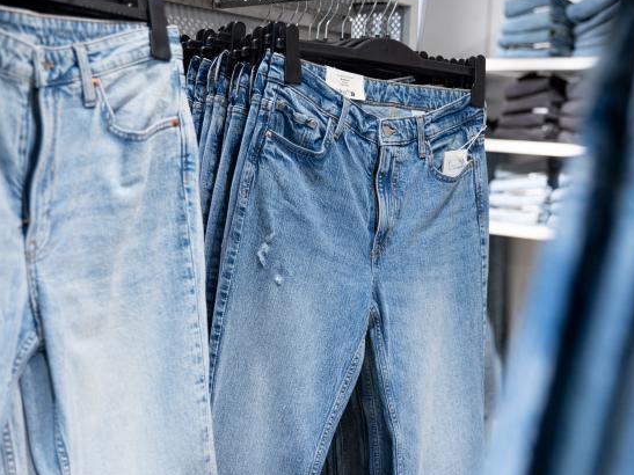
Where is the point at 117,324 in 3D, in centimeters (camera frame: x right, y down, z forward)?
(-25, 11, 106)

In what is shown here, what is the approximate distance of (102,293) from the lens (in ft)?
3.40

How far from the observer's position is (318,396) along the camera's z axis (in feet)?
4.18

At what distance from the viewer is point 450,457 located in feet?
4.56

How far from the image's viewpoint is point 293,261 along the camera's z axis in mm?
1230

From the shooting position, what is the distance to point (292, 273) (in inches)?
48.5

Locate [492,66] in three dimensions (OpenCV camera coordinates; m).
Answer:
(0.64, -0.63, 2.94)

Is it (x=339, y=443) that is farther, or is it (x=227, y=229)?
(x=339, y=443)

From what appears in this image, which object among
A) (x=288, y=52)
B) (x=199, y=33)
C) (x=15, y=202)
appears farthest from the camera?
(x=199, y=33)

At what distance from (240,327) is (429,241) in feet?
1.09

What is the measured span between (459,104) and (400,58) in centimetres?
12

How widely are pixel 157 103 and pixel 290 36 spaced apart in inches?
9.0

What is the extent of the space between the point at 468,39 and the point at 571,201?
3.25 metres

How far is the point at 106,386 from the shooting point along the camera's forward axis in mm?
1057

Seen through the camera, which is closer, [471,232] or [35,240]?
[35,240]

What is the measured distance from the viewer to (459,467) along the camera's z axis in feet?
4.60

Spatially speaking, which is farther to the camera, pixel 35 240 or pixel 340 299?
pixel 340 299

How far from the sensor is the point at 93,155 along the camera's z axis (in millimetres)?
1003

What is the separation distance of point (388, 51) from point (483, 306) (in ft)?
1.55

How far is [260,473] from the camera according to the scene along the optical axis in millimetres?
1274

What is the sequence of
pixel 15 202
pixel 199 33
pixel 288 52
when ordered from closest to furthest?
1. pixel 15 202
2. pixel 288 52
3. pixel 199 33

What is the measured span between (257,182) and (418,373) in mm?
421

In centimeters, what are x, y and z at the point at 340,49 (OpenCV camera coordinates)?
(4, -29, 126)
